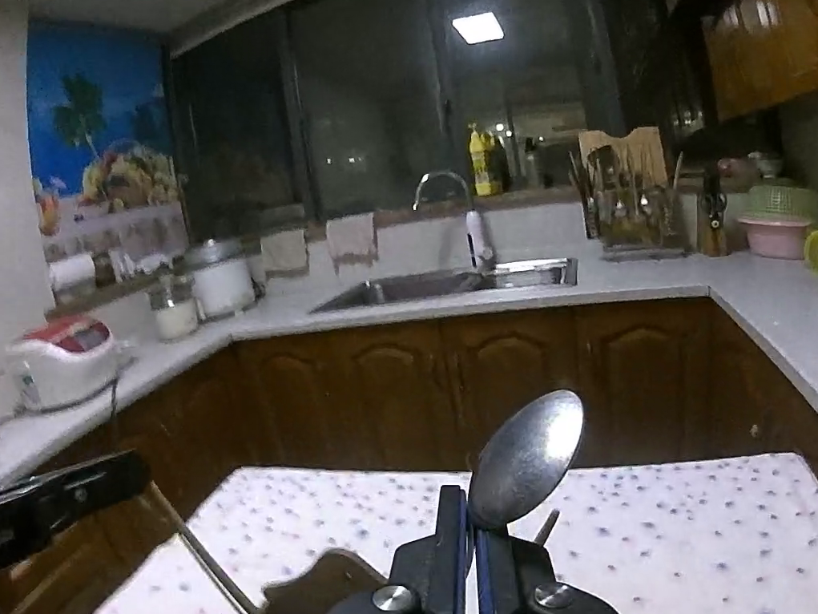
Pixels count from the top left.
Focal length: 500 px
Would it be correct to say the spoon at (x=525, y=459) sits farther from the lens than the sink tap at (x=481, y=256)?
no

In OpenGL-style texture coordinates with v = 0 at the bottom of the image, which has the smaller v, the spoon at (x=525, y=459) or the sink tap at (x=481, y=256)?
the spoon

